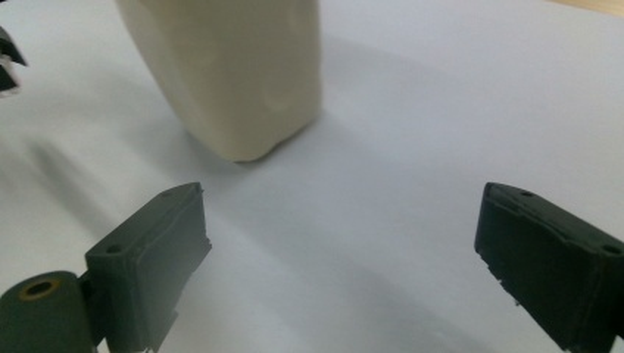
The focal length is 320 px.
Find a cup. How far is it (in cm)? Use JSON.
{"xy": [227, 66], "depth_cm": 13.7}
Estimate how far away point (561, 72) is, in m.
0.23
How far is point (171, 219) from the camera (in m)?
0.08
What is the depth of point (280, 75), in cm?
16.0
